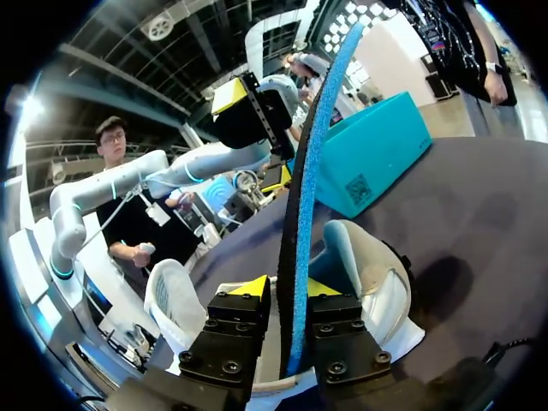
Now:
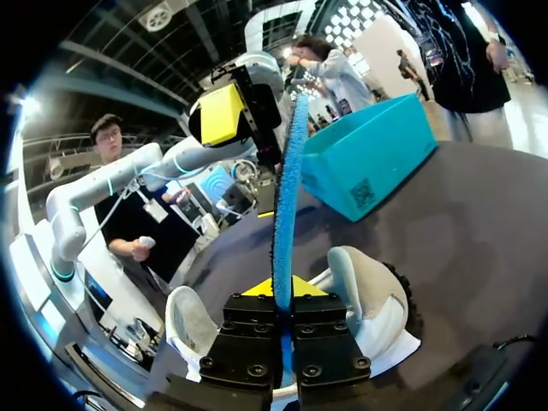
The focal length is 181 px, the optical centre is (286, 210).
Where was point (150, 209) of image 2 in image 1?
[152, 212]
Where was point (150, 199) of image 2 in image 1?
[152, 203]
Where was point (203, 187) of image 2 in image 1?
[205, 196]
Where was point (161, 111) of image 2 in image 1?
[163, 121]
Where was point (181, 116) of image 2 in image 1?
[183, 126]
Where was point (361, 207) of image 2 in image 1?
[358, 203]
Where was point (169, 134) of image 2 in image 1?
[171, 143]
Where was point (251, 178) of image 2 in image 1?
[252, 187]
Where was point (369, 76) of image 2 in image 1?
[368, 84]
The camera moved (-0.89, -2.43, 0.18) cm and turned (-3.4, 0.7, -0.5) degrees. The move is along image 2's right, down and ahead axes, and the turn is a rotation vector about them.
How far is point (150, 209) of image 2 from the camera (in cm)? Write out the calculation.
In image 1: (152, 212)
Lens distortion: too large to triangulate
Depth by eye ≈ 70.2 cm
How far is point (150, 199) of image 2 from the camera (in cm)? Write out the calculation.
In image 1: (152, 203)
Lens distortion: too large to triangulate
Depth by eye ≈ 71.0 cm
